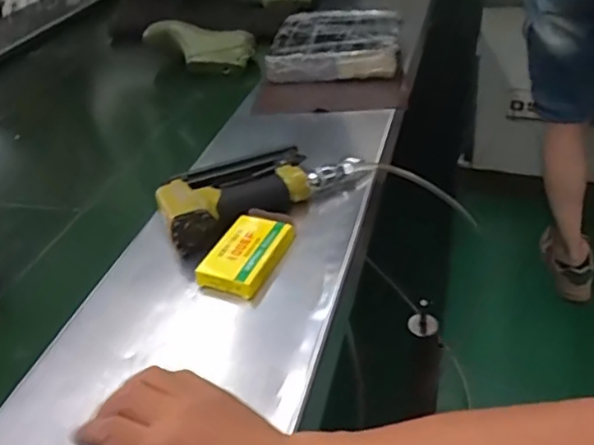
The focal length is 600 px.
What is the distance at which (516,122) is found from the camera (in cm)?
175.5

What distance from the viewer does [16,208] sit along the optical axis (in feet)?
2.80

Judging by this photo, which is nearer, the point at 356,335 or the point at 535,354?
the point at 356,335

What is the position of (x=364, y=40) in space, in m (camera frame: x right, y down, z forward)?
(0.112, -0.303, 0.996)

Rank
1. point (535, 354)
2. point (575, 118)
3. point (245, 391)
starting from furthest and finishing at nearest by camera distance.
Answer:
point (535, 354)
point (575, 118)
point (245, 391)

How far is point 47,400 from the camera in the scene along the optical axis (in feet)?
1.61

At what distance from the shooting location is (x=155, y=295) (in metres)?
0.59

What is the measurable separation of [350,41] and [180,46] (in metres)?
0.41

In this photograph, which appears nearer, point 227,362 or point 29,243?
point 227,362

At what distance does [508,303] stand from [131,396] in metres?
1.29

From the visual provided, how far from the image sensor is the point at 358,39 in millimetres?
1003

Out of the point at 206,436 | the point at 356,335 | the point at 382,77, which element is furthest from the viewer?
the point at 382,77

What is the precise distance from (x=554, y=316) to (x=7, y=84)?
70.96 inches

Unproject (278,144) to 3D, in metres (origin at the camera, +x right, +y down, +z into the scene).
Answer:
(-0.030, -0.125, 0.955)

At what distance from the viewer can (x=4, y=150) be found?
1016mm

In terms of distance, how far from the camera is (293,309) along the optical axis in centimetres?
57.5

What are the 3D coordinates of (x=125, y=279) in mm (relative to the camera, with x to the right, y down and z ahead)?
(-174, 58, 602)

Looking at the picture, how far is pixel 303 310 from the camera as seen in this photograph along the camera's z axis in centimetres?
57.4

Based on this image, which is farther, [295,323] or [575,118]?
[575,118]

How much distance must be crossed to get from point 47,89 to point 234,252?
1.64 metres

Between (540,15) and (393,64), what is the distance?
1.618ft

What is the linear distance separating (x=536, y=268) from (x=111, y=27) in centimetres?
133.0

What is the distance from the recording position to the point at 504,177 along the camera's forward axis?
1.80 metres
